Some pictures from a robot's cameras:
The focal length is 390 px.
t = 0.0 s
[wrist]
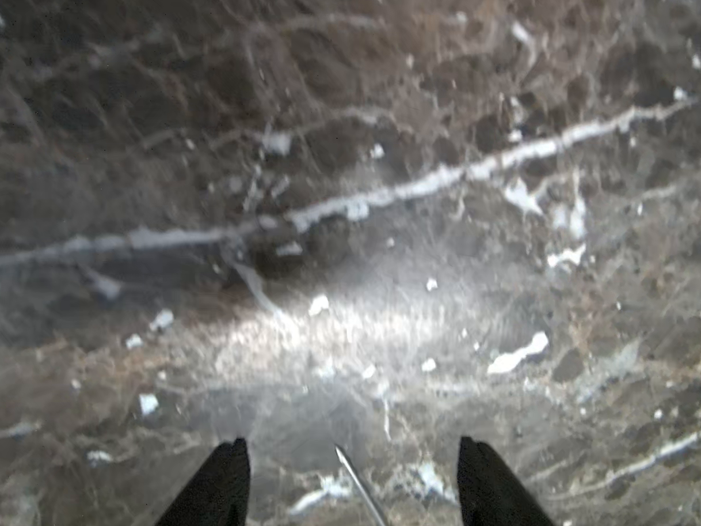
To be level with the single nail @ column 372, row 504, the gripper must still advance 1.7 inches.
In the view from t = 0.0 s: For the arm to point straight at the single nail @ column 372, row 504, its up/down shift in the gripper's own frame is 3.5 inches down.
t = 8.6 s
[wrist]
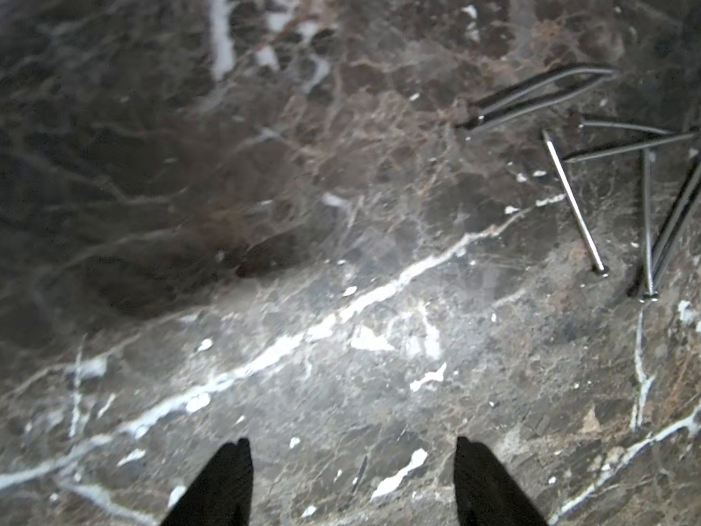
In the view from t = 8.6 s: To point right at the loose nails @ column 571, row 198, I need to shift 3.8 inches right and 1.0 inches up.
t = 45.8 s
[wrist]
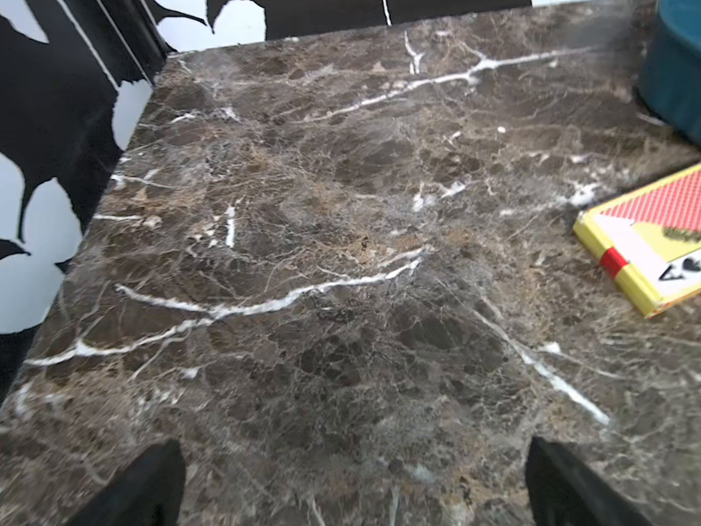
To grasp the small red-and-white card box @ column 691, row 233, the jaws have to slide right.
